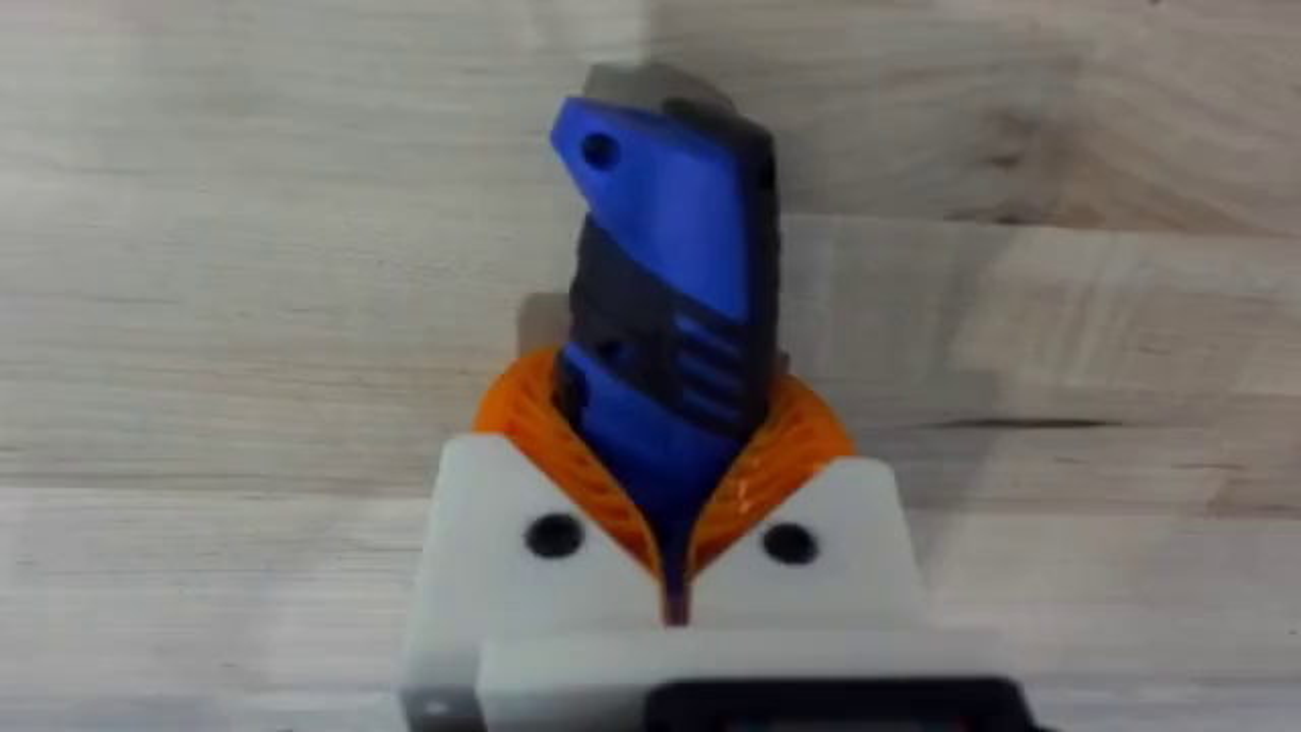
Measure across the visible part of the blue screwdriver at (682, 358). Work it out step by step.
True size ≈ 5.0 cm
Opposite edges: (559, 362), (773, 356)
Size in the image = √((773 − 559)² + (362 − 356)²) = 214 px
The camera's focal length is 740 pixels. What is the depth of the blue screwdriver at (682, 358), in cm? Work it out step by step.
Distance from the camera = focal length × true size / size in the image = 740 × 5.0 / 214 = 17.3 cm
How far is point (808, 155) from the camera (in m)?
0.184
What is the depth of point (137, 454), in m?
0.207
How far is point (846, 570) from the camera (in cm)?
13.4
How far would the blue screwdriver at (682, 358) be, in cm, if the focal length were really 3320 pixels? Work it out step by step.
Distance from the camera = focal length × true size / size in the image = 3320 × 5.0 / 214 = 77.6 cm
